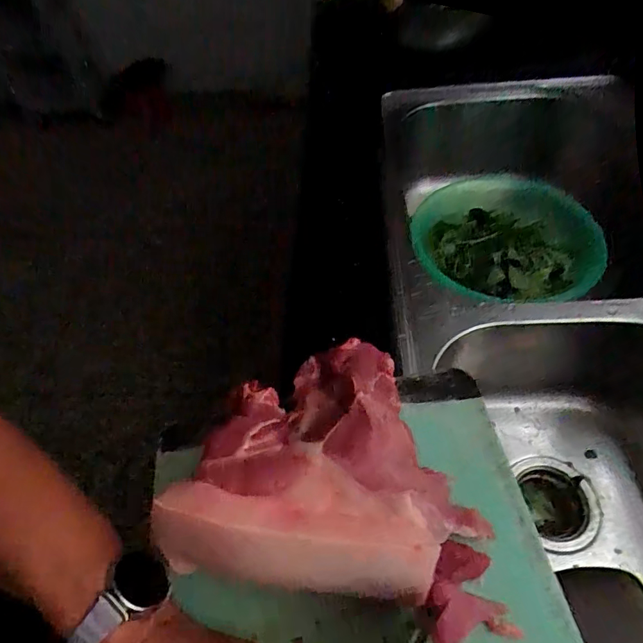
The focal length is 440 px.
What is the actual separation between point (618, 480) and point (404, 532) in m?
0.43

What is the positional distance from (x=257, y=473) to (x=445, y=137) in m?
0.71

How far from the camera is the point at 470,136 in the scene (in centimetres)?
79.5

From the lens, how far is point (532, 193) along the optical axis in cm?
76.7

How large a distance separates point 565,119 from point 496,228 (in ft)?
0.73

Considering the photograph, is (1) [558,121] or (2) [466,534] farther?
(1) [558,121]

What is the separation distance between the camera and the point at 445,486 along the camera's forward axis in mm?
345

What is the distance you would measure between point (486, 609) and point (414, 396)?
16.5cm

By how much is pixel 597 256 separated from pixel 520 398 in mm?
260

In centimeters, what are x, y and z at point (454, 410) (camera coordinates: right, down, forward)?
(12.0, 8.0, 39.8)

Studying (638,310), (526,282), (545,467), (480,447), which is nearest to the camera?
(480,447)

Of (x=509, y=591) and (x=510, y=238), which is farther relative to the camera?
(x=510, y=238)

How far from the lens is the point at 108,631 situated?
0.26 meters

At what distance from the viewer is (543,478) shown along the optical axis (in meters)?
0.56

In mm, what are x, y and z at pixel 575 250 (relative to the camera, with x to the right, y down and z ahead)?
(404, -113, 700)

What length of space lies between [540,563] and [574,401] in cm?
33.2

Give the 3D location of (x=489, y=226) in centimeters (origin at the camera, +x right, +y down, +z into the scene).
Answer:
(29.2, -16.4, 76.2)

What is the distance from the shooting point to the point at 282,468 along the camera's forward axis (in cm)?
30.4

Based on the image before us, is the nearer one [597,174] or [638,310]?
[638,310]

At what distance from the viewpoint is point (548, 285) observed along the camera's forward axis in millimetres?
698

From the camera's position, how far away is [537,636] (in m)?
0.30

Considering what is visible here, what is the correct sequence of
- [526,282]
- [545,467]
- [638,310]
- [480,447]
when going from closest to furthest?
[480,447] → [638,310] → [545,467] → [526,282]

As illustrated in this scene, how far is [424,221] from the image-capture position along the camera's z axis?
774 millimetres
